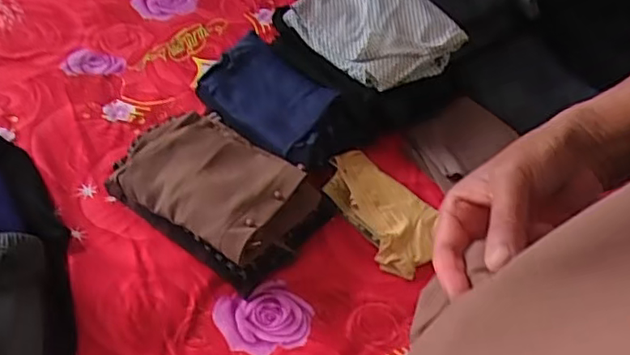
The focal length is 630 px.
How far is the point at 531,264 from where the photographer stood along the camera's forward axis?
255mm

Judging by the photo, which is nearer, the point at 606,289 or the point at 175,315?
the point at 606,289

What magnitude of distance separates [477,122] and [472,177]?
0.699 meters

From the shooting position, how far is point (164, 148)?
95.9 cm

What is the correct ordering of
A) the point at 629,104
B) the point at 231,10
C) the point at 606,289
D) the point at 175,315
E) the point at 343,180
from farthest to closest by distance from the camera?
1. the point at 231,10
2. the point at 343,180
3. the point at 175,315
4. the point at 629,104
5. the point at 606,289

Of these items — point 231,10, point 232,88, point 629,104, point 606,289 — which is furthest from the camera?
point 231,10

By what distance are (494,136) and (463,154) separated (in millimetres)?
71

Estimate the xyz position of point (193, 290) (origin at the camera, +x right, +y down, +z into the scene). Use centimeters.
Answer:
(-17.7, 16.5, 91.6)

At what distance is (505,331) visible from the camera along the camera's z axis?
0.879 feet

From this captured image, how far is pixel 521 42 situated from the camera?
1157mm

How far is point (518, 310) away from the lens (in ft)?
0.856

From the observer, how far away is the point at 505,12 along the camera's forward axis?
46.02 inches

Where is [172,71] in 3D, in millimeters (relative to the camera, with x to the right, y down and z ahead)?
(-282, -208, 1235)

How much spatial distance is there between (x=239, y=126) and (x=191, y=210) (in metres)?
0.240

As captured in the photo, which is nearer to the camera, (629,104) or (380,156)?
(629,104)

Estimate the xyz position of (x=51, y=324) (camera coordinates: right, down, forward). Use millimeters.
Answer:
(-352, 196, 837)

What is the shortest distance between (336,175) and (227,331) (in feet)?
0.995

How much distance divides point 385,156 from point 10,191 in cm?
60.8

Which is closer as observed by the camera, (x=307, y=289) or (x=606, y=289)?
(x=606, y=289)

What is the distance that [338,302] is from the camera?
3.016 feet

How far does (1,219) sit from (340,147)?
53.6 cm

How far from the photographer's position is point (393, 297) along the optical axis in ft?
3.053

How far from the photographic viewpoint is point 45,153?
1.078 meters
